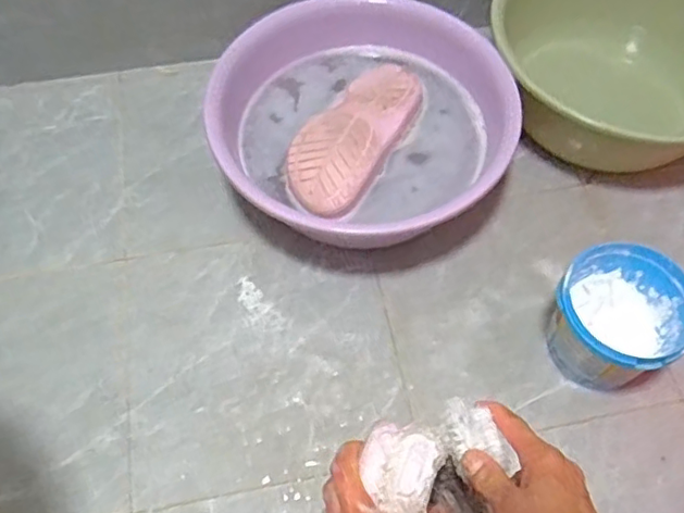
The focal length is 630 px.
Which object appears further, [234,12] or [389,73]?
[234,12]

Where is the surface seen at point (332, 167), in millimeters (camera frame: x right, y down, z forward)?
(-11, -100, 714)

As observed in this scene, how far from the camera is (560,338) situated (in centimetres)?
68.0

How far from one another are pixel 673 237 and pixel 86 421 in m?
0.719

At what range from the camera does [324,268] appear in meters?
0.773

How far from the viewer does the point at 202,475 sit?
25.86 inches

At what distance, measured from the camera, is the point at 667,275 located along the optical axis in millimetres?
640

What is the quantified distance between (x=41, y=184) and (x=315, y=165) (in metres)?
0.376

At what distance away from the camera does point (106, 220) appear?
809mm

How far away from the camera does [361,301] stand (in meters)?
0.750

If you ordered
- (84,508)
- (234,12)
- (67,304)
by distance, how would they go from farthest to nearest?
1. (234,12)
2. (67,304)
3. (84,508)

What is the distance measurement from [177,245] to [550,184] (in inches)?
19.36

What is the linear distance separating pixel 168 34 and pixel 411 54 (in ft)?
1.097

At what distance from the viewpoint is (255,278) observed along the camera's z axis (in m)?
0.763

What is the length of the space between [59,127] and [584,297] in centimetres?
71.3

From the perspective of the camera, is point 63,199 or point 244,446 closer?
point 244,446

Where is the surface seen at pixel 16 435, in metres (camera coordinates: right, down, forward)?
(-0.337, 0.186, 0.667)

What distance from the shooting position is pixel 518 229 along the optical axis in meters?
0.793

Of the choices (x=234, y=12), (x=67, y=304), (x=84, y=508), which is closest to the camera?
(x=84, y=508)

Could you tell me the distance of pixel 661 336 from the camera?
2.196ft

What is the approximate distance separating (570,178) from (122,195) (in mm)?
589

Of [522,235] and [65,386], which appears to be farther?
[522,235]

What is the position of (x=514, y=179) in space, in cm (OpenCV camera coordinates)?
(22.8, -10.1, 82.9)
